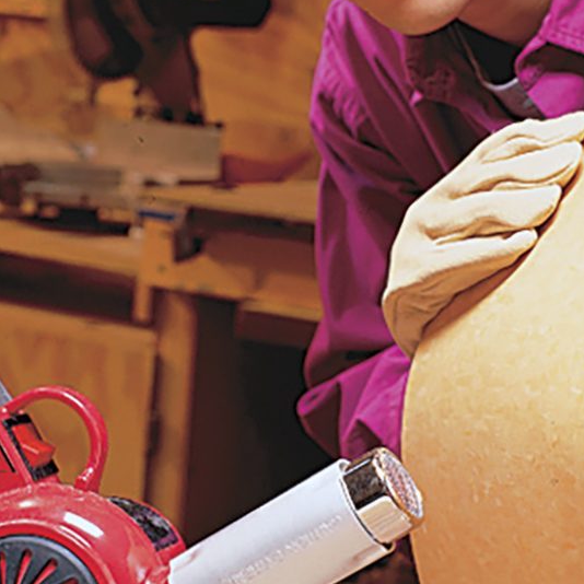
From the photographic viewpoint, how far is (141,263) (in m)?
2.38

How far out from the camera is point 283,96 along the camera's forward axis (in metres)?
3.03

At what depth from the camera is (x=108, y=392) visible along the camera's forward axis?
239cm

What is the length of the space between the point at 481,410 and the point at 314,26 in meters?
2.19

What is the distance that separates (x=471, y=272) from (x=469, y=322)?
0.09 ft

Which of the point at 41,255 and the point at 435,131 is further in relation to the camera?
the point at 41,255

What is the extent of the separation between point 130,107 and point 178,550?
2.36 meters

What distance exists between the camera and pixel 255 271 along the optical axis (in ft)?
7.47

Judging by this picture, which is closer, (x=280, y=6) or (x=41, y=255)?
(x=41, y=255)

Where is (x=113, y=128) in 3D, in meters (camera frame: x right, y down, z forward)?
(-0.29, -0.27, 2.72)

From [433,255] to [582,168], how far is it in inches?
3.7

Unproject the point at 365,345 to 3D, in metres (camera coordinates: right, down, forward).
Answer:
(0.06, 0.04, 1.32)

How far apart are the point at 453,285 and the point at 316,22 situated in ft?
6.97

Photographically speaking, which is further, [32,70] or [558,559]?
[32,70]

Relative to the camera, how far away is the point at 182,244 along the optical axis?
91.1 inches

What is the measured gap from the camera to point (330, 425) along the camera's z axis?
1348 millimetres

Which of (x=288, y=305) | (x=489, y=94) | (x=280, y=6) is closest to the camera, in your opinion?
(x=489, y=94)

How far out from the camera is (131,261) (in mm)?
2418

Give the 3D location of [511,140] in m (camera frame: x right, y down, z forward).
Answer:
(0.12, -0.08, 0.92)

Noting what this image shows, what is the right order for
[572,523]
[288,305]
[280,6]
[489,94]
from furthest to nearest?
1. [280,6]
2. [288,305]
3. [489,94]
4. [572,523]

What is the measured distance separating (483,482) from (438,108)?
0.45 metres

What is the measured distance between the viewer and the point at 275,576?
85cm

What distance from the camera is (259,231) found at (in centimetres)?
227
